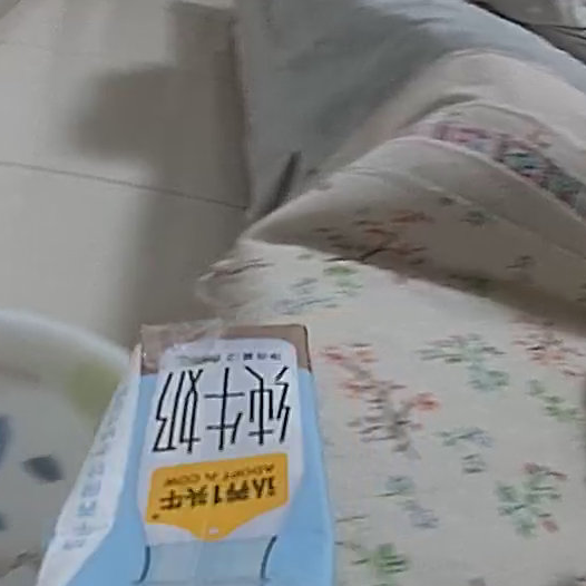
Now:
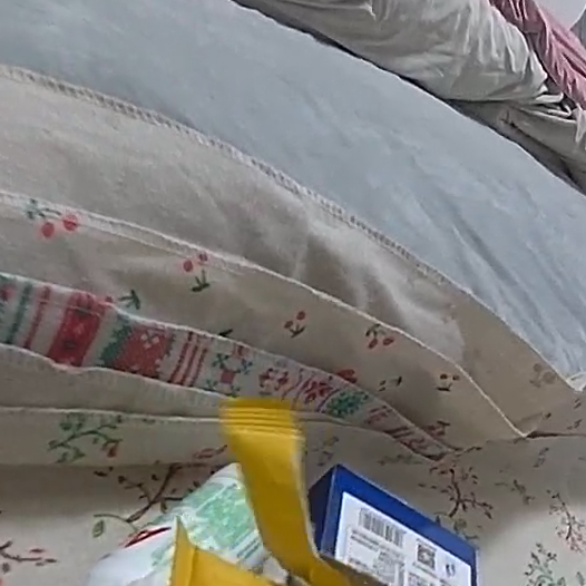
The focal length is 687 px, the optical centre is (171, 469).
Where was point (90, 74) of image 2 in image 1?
out of view
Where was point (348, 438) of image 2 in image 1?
out of view
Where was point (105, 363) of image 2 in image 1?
out of view
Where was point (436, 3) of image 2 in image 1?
out of view
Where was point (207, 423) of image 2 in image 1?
out of view
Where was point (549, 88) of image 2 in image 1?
out of view
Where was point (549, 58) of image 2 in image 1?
out of view
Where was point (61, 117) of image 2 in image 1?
out of view
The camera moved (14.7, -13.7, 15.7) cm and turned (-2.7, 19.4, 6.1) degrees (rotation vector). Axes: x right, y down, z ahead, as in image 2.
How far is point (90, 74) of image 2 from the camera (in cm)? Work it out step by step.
In image 1: out of view, so can't triangulate
Estimated depth ~ 22.8 cm
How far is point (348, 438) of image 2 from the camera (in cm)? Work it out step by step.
In image 1: out of view, so can't triangulate
Estimated depth ~ 33.2 cm
